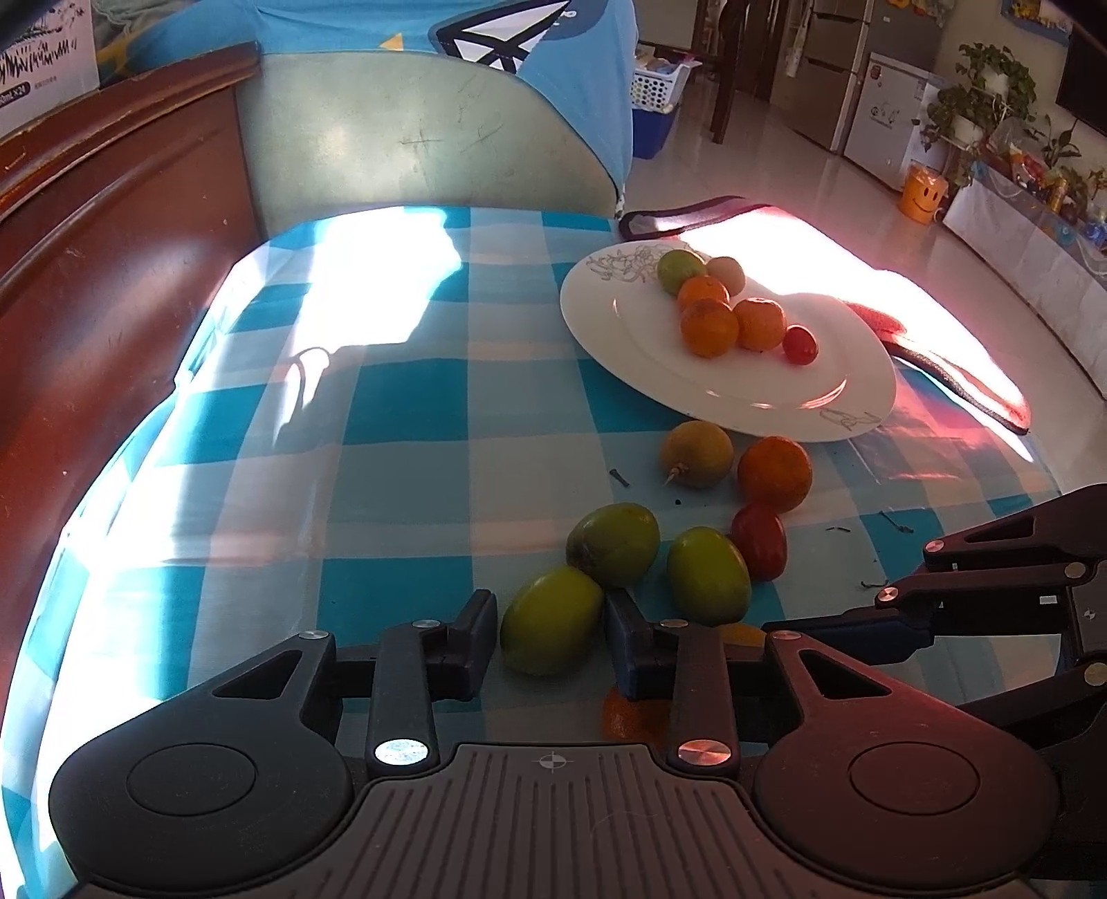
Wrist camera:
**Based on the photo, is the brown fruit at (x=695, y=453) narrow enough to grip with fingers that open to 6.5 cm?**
Yes.

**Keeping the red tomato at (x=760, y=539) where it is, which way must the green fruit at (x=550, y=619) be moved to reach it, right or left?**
right

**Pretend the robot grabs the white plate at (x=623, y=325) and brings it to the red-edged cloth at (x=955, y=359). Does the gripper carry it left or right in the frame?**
right

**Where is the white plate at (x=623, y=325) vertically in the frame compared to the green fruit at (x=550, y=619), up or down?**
up

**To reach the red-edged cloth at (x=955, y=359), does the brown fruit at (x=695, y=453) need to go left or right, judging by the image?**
right

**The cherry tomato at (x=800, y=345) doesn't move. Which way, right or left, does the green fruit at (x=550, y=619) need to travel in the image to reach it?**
right

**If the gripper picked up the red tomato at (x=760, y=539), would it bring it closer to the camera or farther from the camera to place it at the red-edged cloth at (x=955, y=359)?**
farther

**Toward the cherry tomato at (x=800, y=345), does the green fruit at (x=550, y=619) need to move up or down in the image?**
up

